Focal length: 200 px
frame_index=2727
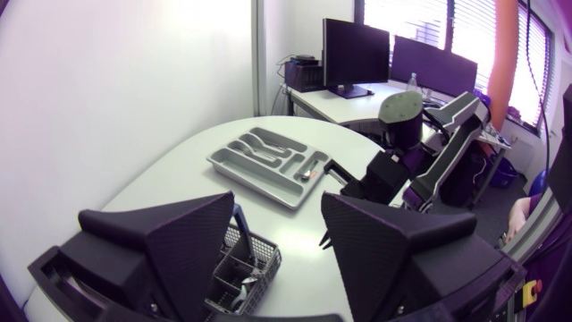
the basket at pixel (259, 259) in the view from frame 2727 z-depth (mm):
400
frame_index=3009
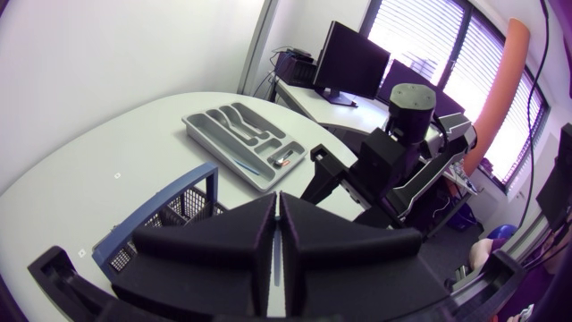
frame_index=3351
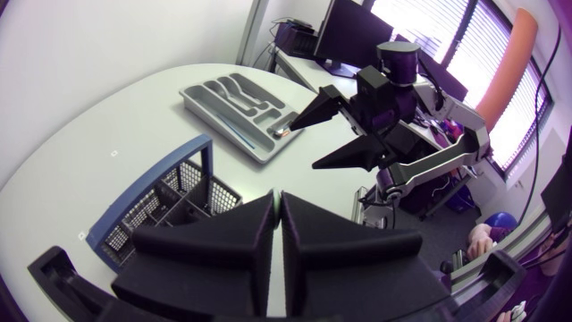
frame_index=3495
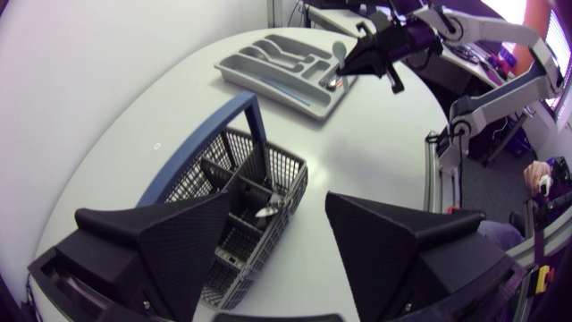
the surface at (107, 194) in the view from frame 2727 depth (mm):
531
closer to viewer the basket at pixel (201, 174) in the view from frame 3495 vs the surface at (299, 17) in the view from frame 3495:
basket at pixel (201, 174) in the view from frame 3495
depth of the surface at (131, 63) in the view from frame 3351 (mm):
574
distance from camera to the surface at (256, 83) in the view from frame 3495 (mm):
487
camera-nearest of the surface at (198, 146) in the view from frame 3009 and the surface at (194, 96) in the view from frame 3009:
surface at (198, 146) in the view from frame 3009
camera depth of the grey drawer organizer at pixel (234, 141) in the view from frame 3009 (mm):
619
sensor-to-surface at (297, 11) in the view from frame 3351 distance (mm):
1786
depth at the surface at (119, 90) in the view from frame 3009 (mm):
549
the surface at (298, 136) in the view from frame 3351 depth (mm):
679
